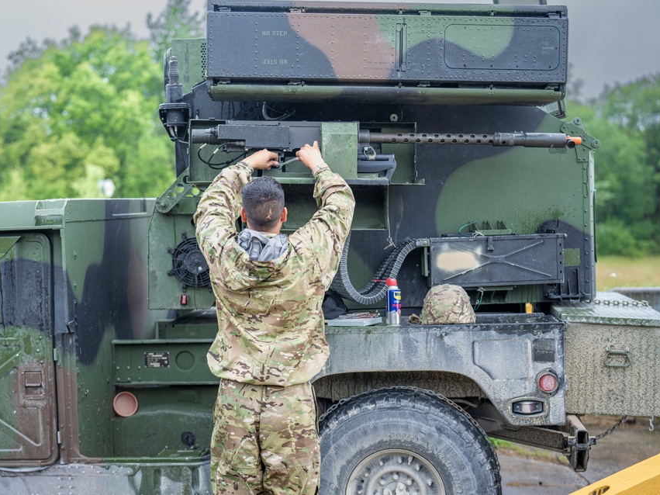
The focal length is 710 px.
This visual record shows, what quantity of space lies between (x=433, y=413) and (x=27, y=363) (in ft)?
7.83

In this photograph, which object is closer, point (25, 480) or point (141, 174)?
point (25, 480)

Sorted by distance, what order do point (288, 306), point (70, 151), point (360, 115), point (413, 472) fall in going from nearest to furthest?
point (288, 306) → point (413, 472) → point (360, 115) → point (70, 151)

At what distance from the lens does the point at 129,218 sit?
211 inches

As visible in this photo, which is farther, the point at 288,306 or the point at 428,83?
the point at 428,83

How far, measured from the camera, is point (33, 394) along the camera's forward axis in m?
4.19

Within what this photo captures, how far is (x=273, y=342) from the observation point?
3.35 meters

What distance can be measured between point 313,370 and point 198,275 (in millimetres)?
1443

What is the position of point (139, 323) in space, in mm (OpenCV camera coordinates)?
(-1455, 585, 5436)

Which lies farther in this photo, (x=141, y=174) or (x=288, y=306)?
(x=141, y=174)

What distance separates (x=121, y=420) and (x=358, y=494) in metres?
1.74

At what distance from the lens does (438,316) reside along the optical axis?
4.21 m

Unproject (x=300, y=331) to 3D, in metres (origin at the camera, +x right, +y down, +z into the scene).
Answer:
(-0.14, 0.40, 3.41)

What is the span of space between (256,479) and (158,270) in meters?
1.76

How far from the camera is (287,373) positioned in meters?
3.35

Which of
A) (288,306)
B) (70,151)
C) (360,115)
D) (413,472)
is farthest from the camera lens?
(70,151)

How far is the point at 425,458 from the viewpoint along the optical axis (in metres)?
4.00

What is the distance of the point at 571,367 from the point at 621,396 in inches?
12.6

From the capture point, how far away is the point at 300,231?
337 cm

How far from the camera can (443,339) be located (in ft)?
13.4

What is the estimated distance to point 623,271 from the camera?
2092 centimetres

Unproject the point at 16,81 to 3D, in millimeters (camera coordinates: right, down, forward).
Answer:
(-13755, -7270, 31019)

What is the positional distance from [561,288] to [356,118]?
1782mm
